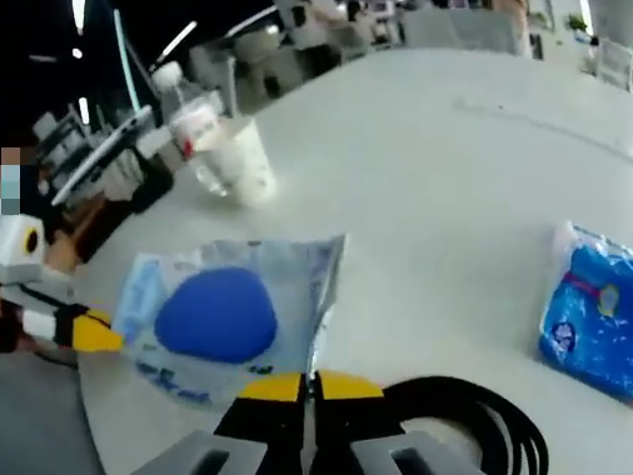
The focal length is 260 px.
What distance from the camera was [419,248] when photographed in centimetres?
16.6

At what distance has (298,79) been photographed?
344.0 cm

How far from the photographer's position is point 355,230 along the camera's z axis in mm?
197

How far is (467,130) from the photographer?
25.0 cm

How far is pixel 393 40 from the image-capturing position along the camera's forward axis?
8.022 ft

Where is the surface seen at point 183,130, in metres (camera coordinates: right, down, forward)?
(-0.139, -0.116, 0.241)

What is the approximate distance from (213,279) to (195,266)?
0.125 feet

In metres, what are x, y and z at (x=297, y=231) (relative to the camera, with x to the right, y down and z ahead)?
(-0.016, -0.005, 0.217)

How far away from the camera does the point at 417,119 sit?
0.981 feet

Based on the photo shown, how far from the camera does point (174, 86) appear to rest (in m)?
0.221

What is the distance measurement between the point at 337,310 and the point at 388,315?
3.1 centimetres

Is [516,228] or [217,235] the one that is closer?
[516,228]

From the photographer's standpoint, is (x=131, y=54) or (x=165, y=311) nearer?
(x=165, y=311)

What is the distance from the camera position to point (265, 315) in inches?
6.17

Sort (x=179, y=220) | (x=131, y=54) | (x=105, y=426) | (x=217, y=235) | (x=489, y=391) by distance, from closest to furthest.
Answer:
(x=489, y=391), (x=105, y=426), (x=217, y=235), (x=179, y=220), (x=131, y=54)

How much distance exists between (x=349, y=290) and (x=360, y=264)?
2.1 centimetres

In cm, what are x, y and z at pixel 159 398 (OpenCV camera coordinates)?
(-11.2, 11.6, 14.1)

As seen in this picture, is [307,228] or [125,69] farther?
[125,69]

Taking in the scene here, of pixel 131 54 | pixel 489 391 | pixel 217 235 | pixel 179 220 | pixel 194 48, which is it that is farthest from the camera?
pixel 194 48

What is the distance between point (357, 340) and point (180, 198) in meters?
0.347

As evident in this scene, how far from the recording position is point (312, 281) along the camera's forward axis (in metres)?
0.171

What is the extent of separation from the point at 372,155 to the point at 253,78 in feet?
13.946

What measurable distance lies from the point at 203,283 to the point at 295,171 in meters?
0.162
